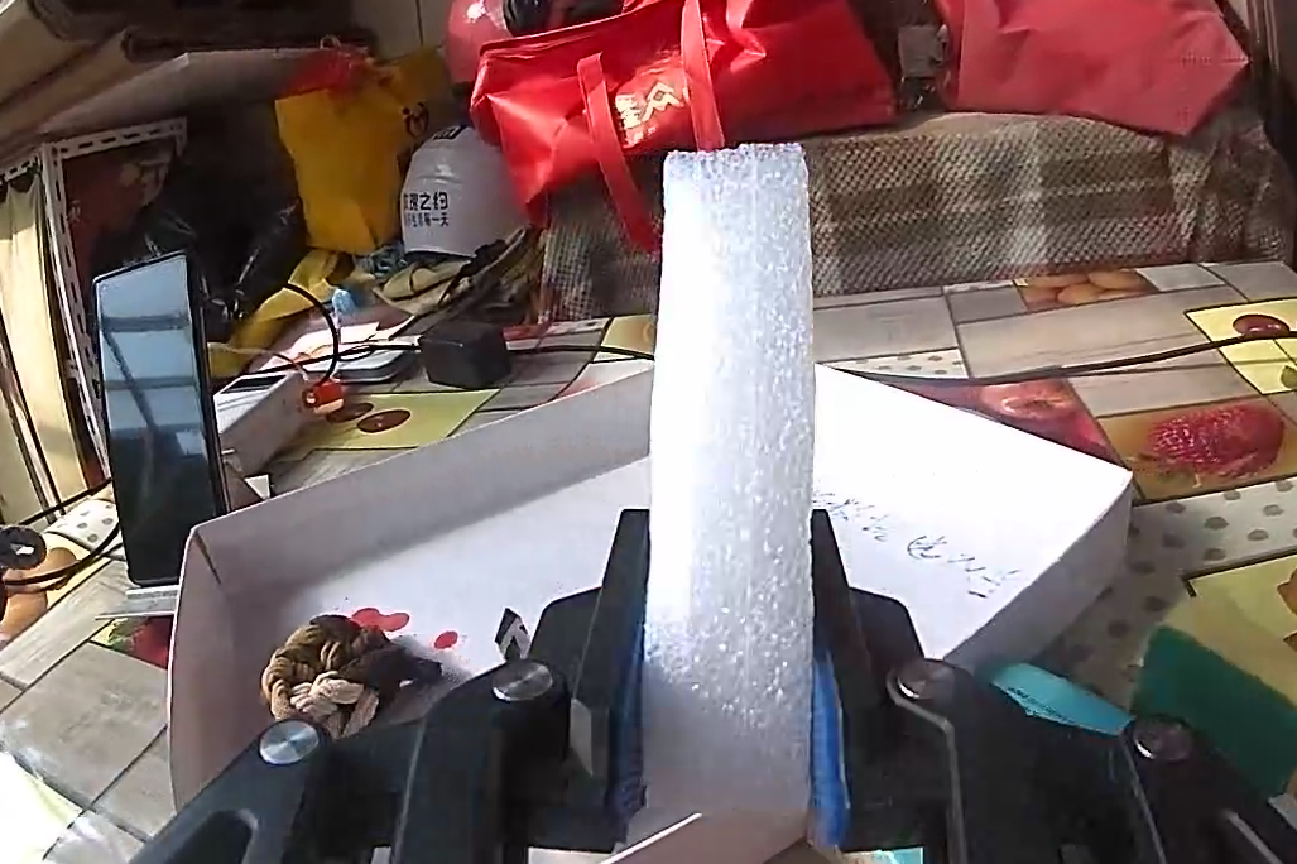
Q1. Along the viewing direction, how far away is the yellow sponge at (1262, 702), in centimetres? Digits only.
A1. 13.8

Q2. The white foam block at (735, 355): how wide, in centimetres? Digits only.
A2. 2.1

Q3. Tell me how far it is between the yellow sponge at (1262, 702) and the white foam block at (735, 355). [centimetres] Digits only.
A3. 15.6

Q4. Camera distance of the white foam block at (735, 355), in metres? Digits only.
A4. 0.107

